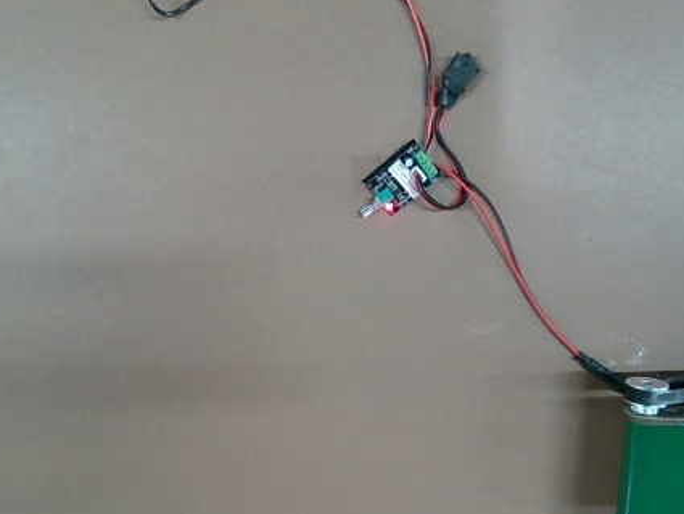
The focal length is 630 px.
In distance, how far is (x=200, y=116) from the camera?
1.583 feet

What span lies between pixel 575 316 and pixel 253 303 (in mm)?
255

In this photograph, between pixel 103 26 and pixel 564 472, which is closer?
pixel 103 26

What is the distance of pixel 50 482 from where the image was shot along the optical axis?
20.22 inches

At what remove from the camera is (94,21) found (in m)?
0.475

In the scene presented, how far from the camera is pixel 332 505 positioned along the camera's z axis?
515 millimetres

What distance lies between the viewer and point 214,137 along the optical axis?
48.4cm

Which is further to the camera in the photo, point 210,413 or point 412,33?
point 210,413

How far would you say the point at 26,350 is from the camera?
1.645 ft

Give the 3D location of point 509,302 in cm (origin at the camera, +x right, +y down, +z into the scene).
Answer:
(13.2, 3.6, 49.7)

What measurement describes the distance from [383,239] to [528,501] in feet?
0.831

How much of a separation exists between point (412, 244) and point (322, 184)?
0.084 m

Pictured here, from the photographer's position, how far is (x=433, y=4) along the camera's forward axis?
0.474m

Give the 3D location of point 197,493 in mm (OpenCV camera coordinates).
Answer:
(-124, 203, 515)

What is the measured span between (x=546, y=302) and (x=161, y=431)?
0.332 metres

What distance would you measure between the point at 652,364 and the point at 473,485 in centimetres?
17.3

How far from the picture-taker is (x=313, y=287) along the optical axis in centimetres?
49.6

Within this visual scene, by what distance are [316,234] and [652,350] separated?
0.283 m

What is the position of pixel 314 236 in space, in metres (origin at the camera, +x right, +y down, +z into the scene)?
(-0.022, -0.016, 0.492)

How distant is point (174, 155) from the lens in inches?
19.11
